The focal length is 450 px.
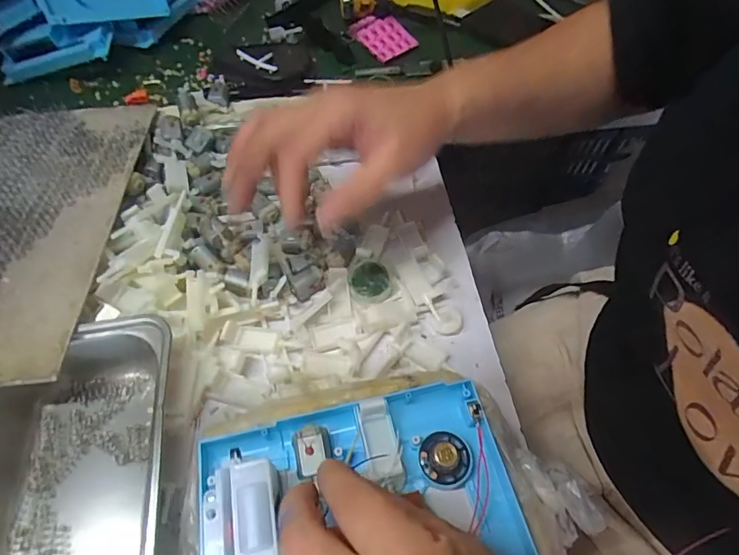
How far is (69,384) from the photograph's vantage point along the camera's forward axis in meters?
0.307

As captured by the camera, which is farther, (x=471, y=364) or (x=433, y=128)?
(x=471, y=364)

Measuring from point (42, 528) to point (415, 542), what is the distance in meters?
0.235

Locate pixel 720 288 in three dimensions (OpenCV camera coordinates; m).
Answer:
(0.142, 0.004, 0.183)

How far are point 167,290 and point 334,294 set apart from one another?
0.122 meters

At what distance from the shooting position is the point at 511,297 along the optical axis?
73.3cm

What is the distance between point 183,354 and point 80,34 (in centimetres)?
40.3

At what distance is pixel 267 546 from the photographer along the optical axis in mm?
203

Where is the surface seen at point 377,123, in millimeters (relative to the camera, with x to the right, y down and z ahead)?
(5, -91, 267)

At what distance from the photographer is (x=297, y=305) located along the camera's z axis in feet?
1.149

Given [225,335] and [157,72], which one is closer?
[225,335]

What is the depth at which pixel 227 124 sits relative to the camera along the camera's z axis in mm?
458

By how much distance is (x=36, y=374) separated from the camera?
0.270m

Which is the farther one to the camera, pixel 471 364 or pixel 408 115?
pixel 471 364

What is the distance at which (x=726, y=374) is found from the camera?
0.618 feet

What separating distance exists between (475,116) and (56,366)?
31.0 cm

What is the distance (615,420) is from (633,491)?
5.6 centimetres

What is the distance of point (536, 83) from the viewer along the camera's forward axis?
0.329 m

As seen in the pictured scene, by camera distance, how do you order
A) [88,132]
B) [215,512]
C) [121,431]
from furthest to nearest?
[88,132] → [121,431] → [215,512]

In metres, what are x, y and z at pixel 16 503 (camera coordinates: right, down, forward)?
(-0.209, 0.134, 0.267)

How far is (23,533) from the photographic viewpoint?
259 mm

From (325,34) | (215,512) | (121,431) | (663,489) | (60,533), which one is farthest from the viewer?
(325,34)

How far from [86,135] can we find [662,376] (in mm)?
487
